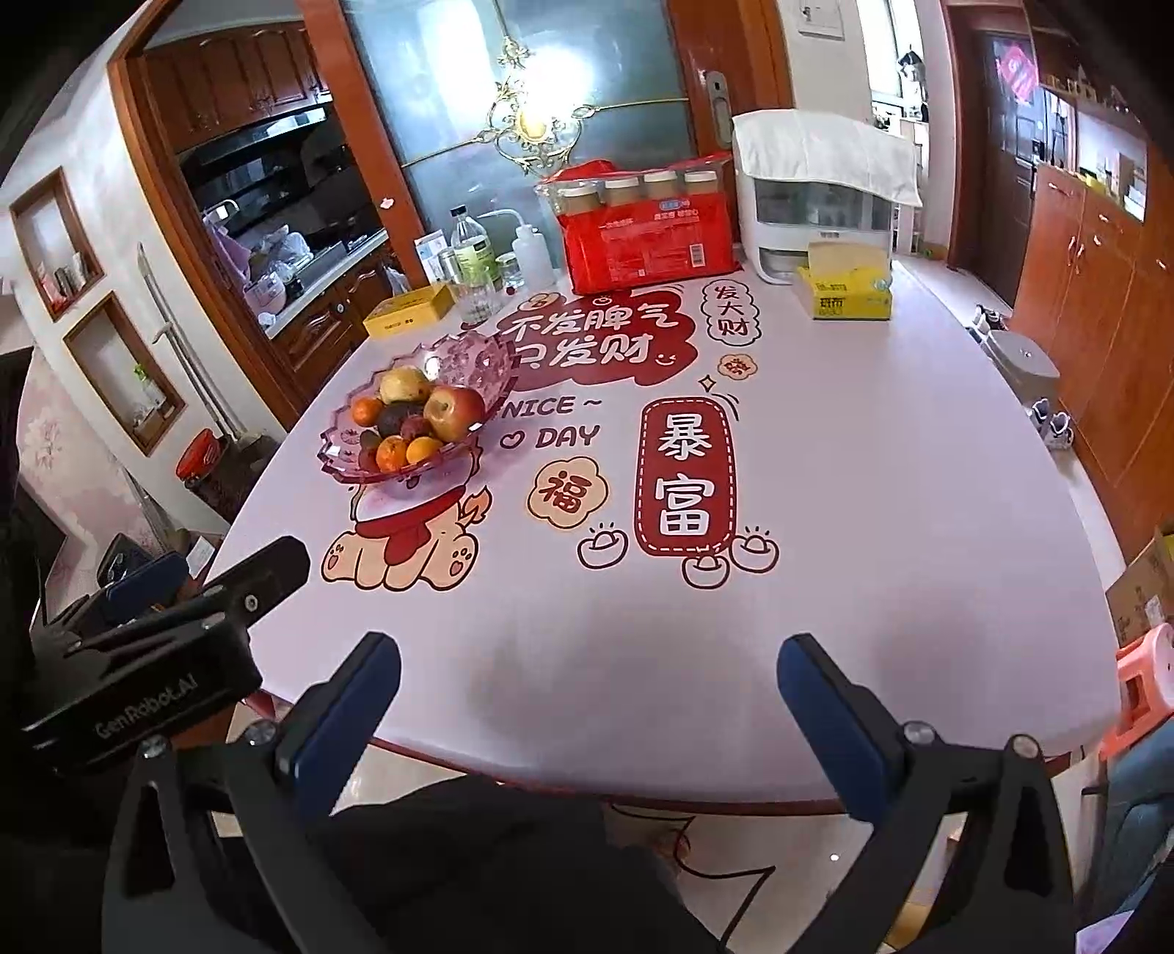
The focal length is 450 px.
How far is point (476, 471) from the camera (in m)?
0.501
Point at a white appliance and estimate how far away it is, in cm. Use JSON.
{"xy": [817, 177], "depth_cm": 45.4}
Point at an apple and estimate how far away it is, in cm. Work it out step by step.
Pixel: (454, 409)
Edge pixels: (432, 429), (473, 389)
Size in the image = sqrt((473 - 432)**2 + (429 - 389)**2) = 57 px
Actual size ~ 6.4 cm
Depth = focal length * actual size / size in the image = 450 * 6.4 / 57 = 50.5 cm
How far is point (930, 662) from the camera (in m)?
0.263
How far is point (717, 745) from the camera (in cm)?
27.5
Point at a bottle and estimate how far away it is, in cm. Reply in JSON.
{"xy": [532, 249], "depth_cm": 73.8}
